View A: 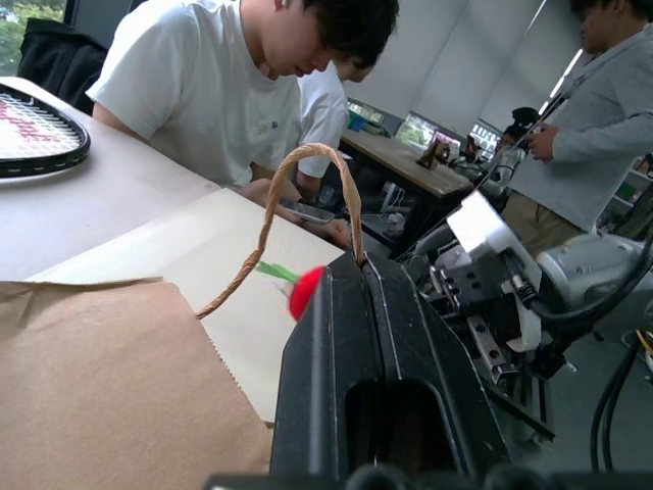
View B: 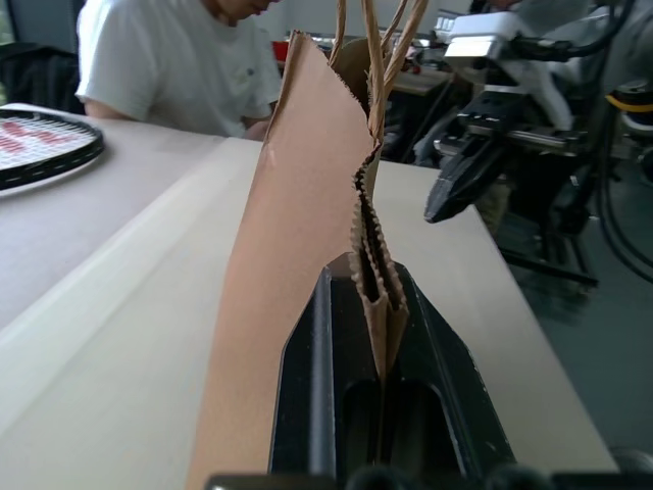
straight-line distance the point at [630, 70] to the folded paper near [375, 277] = 33.2 cm
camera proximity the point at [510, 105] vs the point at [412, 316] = The point at [412, 316]
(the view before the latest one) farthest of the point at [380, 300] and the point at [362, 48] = The point at [362, 48]
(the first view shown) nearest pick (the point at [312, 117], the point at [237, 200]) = The point at [237, 200]
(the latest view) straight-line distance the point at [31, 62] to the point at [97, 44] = 25.1 cm
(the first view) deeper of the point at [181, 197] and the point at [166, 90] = The point at [166, 90]
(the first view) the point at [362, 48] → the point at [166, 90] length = 33.4 cm
